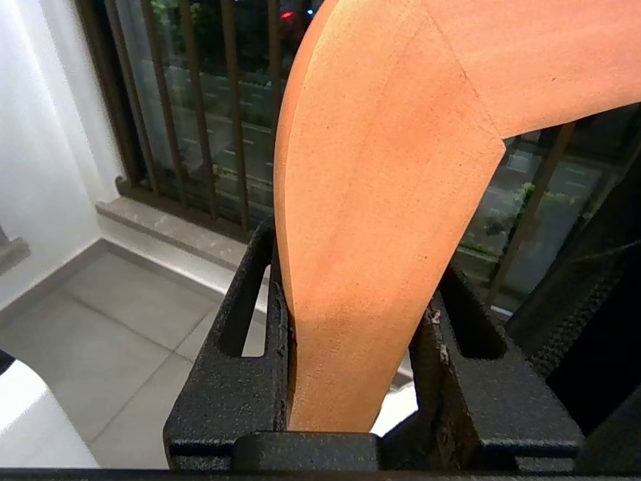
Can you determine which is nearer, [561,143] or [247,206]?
[561,143]

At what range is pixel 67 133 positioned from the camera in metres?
1.436

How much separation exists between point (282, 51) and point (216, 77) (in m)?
0.230

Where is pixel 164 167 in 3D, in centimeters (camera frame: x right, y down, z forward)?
(-52.9, -25.0, 146.5)

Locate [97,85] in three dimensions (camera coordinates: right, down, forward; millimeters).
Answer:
(-708, -495, 1362)

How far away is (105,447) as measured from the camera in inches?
47.20

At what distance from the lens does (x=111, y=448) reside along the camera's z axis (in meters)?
1.196

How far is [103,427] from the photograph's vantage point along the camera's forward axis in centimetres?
124.0

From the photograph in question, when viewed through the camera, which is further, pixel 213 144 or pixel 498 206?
pixel 213 144

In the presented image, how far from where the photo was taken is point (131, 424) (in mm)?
1249

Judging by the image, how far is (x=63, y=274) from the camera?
1.619 meters

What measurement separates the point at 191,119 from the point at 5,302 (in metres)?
0.943

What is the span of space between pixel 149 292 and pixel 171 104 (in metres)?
0.718

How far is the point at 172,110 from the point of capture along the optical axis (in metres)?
1.274

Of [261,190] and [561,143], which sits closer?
[561,143]

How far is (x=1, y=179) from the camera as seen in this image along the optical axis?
1.319 m

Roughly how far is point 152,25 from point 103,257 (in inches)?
39.08

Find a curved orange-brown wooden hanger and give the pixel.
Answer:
(387, 200)
